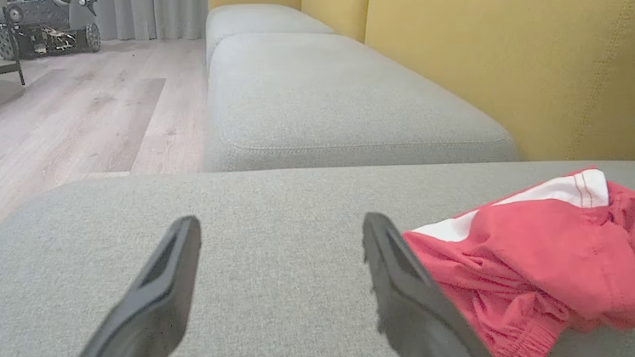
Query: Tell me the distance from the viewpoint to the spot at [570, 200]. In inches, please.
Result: 11.7 inches.
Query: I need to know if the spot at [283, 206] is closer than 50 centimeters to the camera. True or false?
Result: True.
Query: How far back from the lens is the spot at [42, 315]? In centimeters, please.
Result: 28.0 centimeters.
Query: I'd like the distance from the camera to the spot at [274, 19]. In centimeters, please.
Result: 208.8 centimeters.
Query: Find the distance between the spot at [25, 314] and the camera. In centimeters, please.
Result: 28.0 centimeters.
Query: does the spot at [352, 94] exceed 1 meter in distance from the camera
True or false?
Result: False.
